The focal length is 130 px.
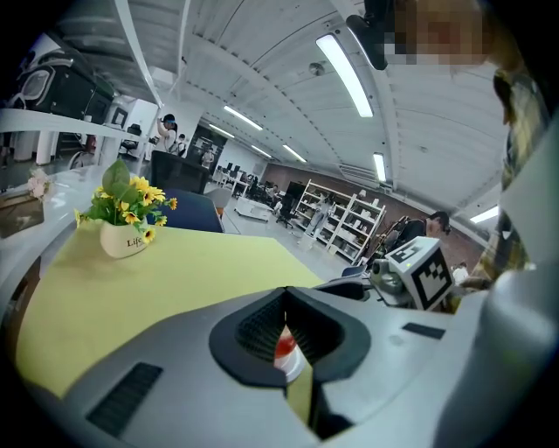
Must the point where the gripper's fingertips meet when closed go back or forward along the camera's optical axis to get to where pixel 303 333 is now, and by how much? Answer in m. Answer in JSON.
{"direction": "back", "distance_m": 0.032}

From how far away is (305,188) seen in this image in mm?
4781

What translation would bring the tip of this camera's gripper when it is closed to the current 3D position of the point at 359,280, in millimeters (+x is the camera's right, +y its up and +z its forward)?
(122, -43, 84)

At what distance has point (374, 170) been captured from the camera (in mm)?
3317

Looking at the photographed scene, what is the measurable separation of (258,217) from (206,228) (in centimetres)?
312.3

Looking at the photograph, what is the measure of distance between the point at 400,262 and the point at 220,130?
20.207ft

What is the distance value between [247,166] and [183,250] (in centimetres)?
496.4

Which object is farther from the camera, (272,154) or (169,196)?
(272,154)

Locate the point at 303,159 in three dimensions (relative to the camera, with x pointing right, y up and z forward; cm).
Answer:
(80.8, 237.3, 460.9)

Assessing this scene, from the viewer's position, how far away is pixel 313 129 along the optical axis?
2.948 m

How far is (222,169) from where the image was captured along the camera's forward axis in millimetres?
4523

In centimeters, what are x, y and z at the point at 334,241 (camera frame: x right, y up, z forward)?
(175.9, -58.8, 417.9)

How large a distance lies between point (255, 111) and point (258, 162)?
6.057ft

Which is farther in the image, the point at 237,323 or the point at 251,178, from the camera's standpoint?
the point at 251,178

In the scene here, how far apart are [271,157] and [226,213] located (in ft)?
9.733

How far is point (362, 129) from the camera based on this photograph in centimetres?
209.7

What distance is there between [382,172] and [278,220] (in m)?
3.405

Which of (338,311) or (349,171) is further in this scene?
(349,171)

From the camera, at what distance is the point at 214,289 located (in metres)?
0.272

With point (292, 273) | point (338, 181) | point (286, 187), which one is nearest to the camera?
point (292, 273)

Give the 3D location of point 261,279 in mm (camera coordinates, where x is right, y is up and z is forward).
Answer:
(-63, -174, 388)

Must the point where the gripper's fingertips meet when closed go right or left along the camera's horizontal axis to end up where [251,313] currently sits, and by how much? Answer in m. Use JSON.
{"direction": "left", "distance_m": 0.025}

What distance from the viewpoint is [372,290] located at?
151 millimetres

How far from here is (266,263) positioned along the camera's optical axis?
19.08 inches

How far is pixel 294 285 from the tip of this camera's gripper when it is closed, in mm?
359

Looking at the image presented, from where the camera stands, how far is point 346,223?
402.3 cm

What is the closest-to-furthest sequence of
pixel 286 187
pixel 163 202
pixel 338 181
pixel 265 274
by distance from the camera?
pixel 163 202 → pixel 265 274 → pixel 338 181 → pixel 286 187
